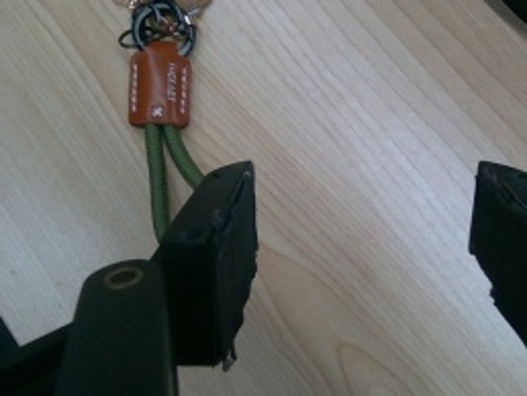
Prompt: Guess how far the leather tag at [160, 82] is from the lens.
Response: 190 millimetres

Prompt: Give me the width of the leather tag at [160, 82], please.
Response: 24 millimetres

